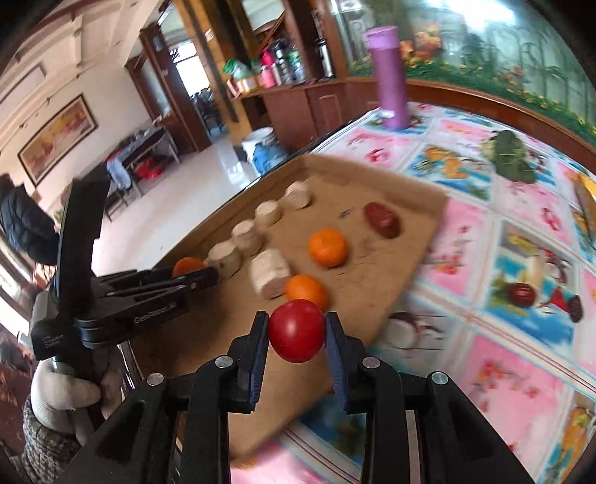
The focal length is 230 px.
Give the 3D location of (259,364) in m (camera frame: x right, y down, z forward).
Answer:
(-0.014, 0.046, 0.078)

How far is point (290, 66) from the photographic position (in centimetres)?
133.6

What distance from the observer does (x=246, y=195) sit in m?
0.273

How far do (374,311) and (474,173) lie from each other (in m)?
0.268

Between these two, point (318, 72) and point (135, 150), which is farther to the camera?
point (135, 150)

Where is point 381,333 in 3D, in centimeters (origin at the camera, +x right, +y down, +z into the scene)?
(6.3, 6.7, 15.4)

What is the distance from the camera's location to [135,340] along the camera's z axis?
155 millimetres

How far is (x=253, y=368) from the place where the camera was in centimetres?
7.2

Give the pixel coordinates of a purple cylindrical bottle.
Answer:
[389, 94]

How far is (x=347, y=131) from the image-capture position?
0.407m

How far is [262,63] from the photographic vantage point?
1486mm

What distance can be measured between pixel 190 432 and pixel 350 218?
0.757ft

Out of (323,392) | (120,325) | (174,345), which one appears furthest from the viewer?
(174,345)

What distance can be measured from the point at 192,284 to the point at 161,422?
0.140 meters

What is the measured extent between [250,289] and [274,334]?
4.28 inches

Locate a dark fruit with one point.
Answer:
(521, 294)

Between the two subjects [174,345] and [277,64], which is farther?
[277,64]

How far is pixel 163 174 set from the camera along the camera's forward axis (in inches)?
122.73

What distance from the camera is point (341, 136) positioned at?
397mm
